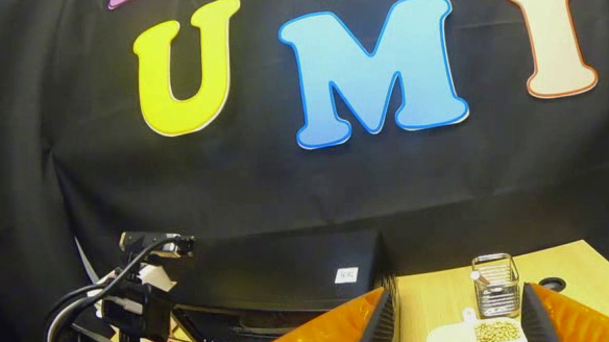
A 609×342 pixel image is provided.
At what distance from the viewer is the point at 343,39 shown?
59.6cm

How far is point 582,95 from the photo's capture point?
473mm

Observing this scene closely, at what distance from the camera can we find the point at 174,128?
2.456ft

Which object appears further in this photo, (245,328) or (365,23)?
(365,23)

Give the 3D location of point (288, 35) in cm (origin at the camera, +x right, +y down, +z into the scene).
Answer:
(-5.3, -29.8, 62.7)

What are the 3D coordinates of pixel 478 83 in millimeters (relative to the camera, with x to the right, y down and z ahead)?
(316, -189, 541)

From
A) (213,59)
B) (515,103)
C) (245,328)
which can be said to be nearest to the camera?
(245,328)

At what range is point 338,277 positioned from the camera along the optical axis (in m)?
0.430

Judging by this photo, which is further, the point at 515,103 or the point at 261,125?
the point at 261,125

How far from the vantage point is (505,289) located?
0.437m

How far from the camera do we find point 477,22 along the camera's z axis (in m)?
0.513

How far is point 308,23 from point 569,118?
1.896 ft

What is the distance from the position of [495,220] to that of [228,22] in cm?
75.0

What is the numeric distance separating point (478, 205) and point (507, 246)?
5.22 inches

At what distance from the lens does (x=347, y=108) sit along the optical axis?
2.066ft

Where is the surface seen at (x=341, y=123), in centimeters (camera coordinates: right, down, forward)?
(7.0, -10.3, 63.6)

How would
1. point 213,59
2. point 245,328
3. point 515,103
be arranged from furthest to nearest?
point 213,59, point 515,103, point 245,328

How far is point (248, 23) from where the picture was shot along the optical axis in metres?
0.649

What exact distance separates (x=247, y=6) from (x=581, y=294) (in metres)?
0.925

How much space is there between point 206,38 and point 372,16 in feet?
1.224

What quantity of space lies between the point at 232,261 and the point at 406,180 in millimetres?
376

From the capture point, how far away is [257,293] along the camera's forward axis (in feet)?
1.441

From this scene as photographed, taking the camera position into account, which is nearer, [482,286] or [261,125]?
[482,286]
